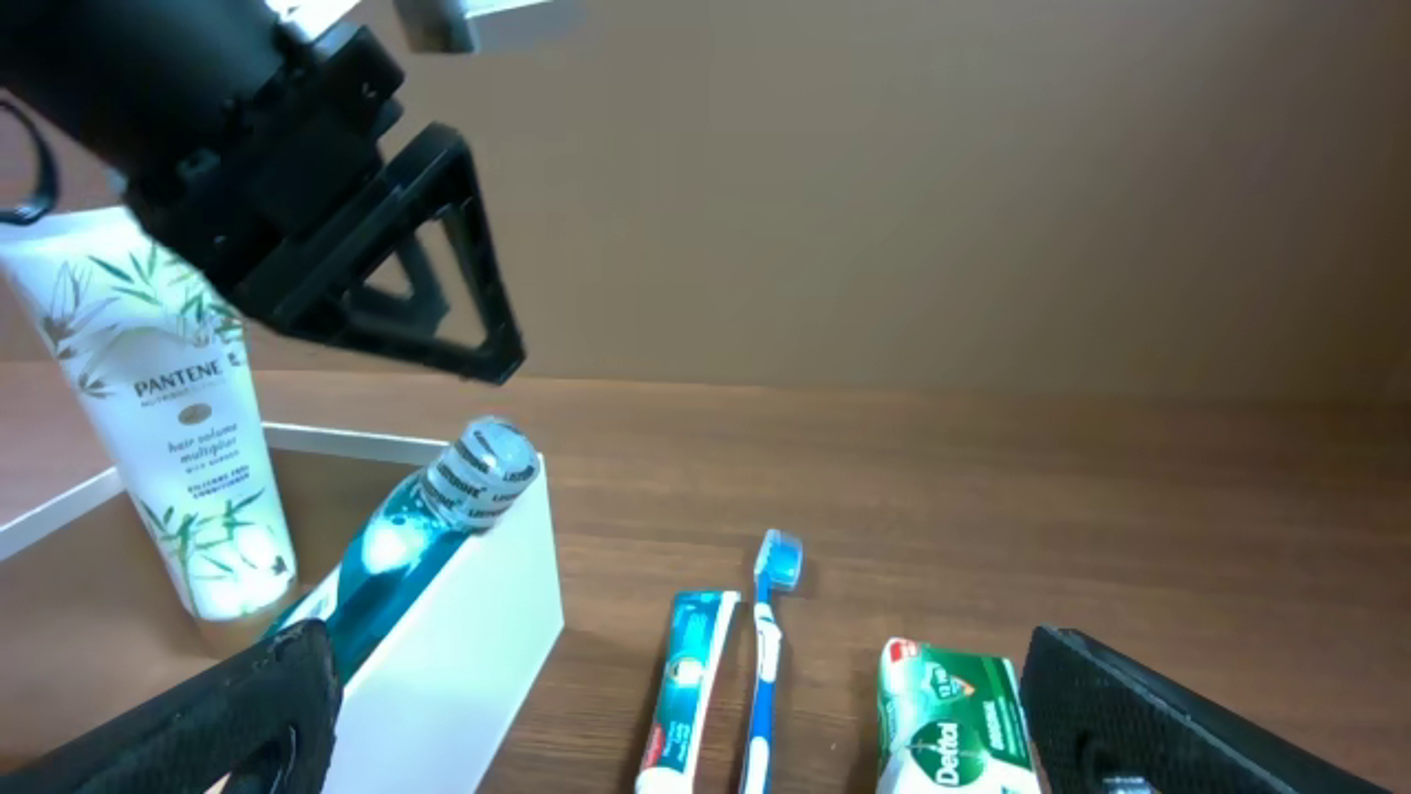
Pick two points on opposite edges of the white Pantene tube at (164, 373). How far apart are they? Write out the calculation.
Actual size ≈ 18.6 cm
Opposite edges: (77, 214), (284, 593)
Size in pixels = √((284 - 77)² + (593 - 214)²) = 432 px
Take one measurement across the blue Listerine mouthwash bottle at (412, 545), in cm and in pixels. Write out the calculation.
Actual size ≈ 3.1 cm
Opposite edges: (376, 512), (439, 570)
Size in pixels = √((439 - 376)² + (570 - 512)²) = 86 px
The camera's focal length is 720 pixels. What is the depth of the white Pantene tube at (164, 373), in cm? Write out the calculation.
Distance = focal length · actual size / size in pixels = 720 · 18.6 / 432 = 31.0 cm
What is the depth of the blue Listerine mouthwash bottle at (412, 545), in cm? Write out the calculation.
Distance = focal length · actual size / size in pixels = 720 · 3.1 / 86 = 26.0 cm
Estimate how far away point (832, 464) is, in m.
0.510
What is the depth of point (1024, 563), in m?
0.408
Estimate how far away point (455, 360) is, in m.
0.210
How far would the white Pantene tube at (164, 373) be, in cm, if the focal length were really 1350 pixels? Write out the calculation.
Distance = focal length · actual size / size in pixels = 1350 · 18.6 / 432 = 58.1 cm
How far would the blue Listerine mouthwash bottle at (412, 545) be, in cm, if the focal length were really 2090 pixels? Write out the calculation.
Distance = focal length · actual size / size in pixels = 2090 · 3.1 / 86 = 75.3 cm
